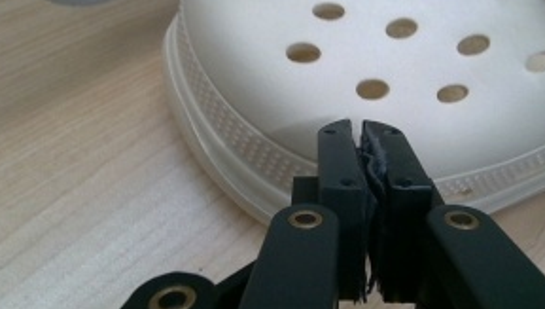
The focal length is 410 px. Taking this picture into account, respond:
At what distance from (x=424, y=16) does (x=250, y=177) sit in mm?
80

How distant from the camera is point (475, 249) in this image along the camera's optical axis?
0.062m

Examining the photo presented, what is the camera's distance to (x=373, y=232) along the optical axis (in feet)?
0.267

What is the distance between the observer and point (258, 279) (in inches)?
2.36

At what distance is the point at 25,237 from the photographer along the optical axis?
0.488 feet

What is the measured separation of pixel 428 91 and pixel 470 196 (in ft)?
0.135

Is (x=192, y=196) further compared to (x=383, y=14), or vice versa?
(x=192, y=196)

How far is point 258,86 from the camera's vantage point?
111mm

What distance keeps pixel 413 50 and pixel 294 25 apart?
3.8 centimetres

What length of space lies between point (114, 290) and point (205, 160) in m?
0.054

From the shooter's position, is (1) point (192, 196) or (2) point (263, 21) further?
(1) point (192, 196)

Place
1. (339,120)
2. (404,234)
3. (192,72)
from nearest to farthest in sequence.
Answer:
1. (404,234)
2. (339,120)
3. (192,72)

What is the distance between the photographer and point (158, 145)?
16.6 centimetres

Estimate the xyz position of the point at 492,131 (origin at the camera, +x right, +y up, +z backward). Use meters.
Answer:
(0.063, 0.007, -0.112)

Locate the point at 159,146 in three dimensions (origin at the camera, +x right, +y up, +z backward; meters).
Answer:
(-0.043, 0.003, -0.166)

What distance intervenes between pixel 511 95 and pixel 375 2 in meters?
0.054

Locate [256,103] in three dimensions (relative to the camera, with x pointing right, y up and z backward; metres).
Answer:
(-0.004, 0.014, -0.111)

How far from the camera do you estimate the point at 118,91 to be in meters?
0.173

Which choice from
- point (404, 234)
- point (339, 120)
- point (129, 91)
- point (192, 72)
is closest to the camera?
point (404, 234)

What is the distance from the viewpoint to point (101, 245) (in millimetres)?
150

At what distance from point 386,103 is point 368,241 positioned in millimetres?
46

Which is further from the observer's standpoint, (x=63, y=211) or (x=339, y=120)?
(x=63, y=211)

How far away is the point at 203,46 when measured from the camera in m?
0.120
